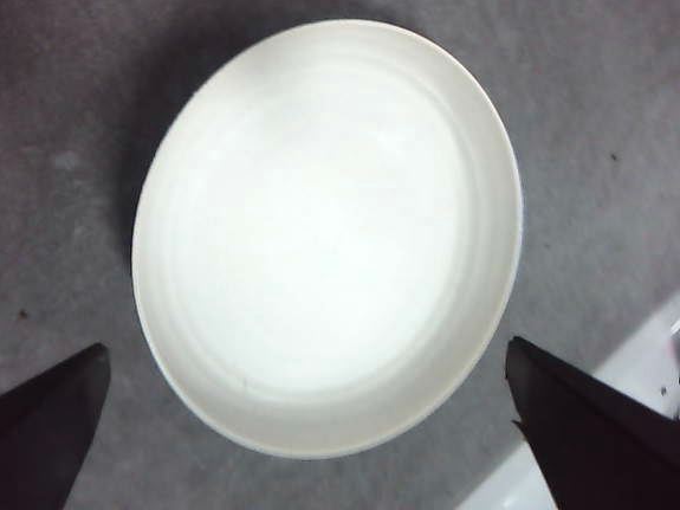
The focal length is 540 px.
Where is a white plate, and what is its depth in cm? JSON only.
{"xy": [325, 239], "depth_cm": 27.2}
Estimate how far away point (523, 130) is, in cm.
31.9
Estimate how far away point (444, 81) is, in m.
0.268
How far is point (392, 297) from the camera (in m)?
0.293
